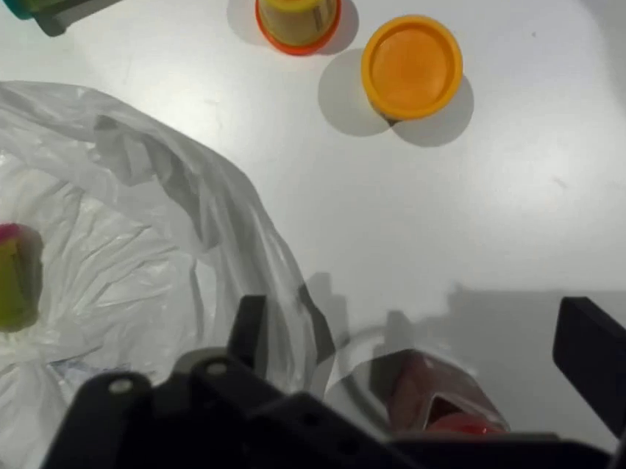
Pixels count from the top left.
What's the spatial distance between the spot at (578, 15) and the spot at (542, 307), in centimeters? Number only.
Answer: 17.6
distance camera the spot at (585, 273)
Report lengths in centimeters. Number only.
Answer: 33.1
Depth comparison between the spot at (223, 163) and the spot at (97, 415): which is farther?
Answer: spot at (223, 163)
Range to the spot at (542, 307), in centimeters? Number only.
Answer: 33.4
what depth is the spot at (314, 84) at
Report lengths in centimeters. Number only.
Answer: 33.0
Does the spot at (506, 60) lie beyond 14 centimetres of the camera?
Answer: Yep.
